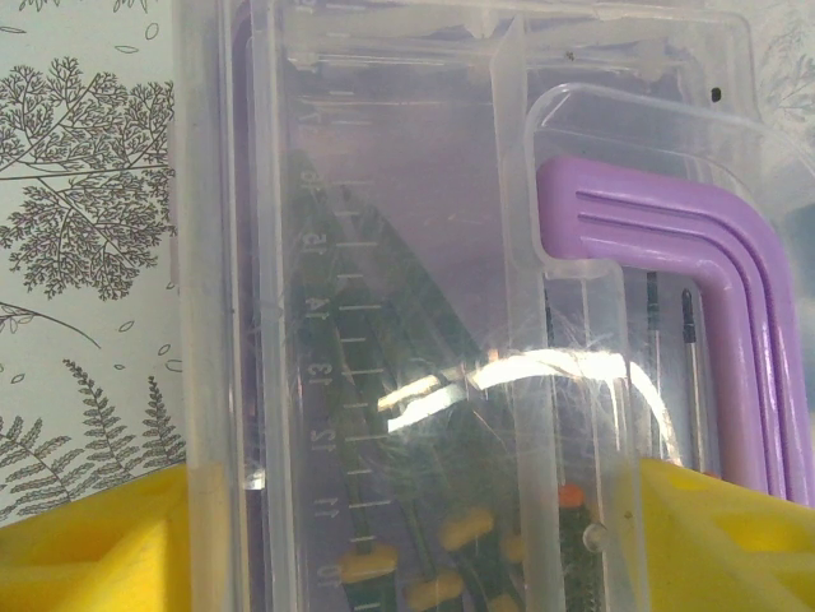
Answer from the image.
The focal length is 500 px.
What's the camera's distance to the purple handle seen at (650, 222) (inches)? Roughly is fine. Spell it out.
four inches
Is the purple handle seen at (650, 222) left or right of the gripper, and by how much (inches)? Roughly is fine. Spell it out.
two inches right
